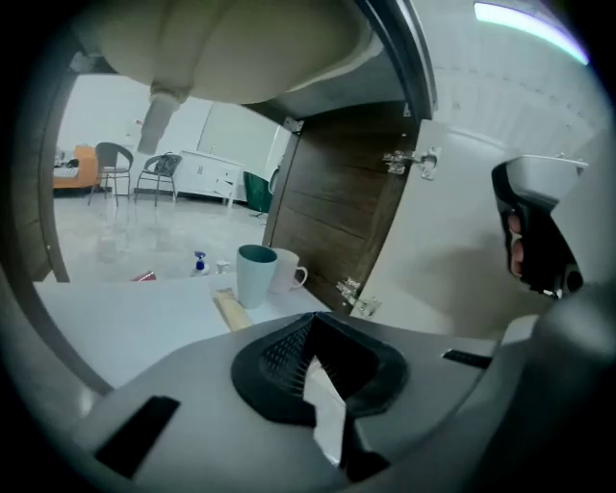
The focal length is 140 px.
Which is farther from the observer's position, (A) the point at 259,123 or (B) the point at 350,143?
(A) the point at 259,123

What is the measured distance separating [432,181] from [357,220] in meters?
0.161

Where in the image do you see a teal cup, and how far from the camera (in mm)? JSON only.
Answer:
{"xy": [255, 275], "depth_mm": 237}

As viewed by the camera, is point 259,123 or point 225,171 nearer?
point 225,171

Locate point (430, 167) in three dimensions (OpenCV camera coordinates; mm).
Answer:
(198, -125, 181)

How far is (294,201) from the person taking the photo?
0.454 metres

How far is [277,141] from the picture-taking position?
9.710ft

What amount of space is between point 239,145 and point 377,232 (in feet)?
11.005

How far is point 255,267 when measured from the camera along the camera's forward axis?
0.751 ft

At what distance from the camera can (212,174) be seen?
1.933 m

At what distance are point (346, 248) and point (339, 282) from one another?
0.081 m

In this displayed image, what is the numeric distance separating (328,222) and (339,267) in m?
0.112

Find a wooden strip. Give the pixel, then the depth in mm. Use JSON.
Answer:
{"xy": [231, 311], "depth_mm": 229}

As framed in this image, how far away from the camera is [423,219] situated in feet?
0.646

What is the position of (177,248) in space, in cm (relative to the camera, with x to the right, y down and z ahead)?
(-84.1, 3.6, 73.7)

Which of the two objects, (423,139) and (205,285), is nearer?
(423,139)

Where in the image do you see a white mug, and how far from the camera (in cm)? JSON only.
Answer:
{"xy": [286, 270], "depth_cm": 32.8}

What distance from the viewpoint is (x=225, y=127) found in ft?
6.934

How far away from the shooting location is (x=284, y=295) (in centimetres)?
35.2

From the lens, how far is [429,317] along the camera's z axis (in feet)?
0.596
